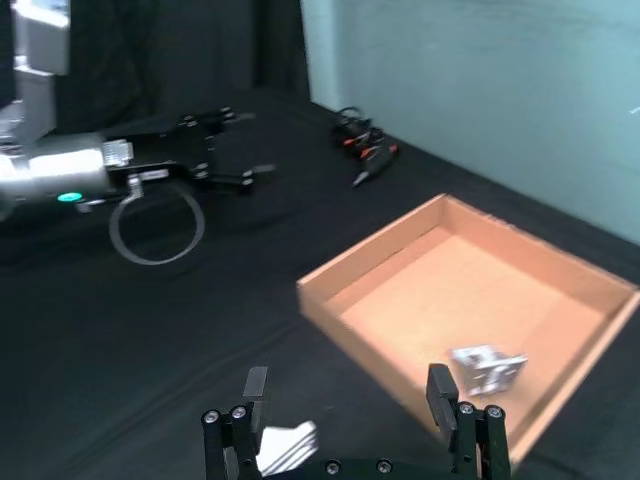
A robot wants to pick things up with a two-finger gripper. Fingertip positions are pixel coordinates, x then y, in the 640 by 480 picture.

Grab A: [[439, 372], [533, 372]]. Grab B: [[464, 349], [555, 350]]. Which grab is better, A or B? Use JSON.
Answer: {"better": "A", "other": "misses"}

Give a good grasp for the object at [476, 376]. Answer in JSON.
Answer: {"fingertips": [[475, 342], [491, 412]]}

